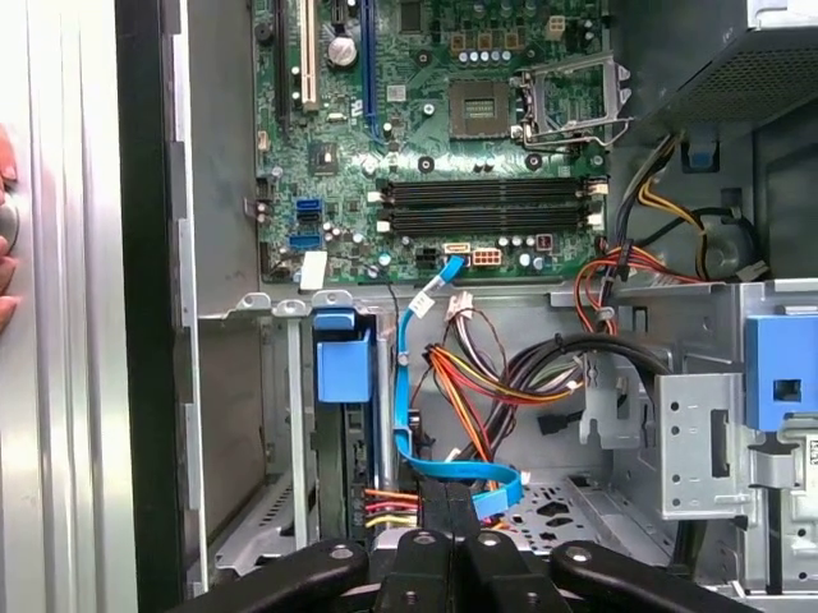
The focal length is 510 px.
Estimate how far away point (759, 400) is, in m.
0.20
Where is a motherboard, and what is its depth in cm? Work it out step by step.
Position in the image: (404, 111)
Edge pixels: (257, 141), (601, 141)
Size in the image = 601 - 257 = 344 px
Physical size ≈ 24.1 cm
Distance from the camera = focal length * physical size / size in the image = 510 * 24.1 / 344 = 35.7 cm
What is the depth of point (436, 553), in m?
0.11
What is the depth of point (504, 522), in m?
0.31
